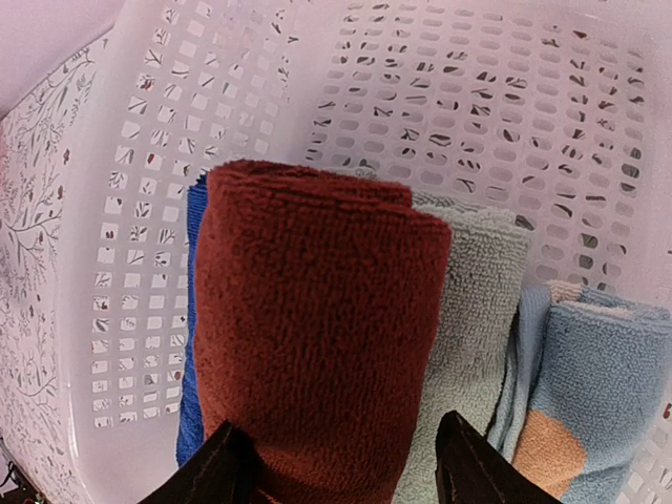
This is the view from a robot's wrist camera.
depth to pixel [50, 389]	13 in
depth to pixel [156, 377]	6 in
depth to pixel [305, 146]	8 in
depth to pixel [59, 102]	13 in
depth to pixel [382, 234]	3 in
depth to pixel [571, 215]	5 in
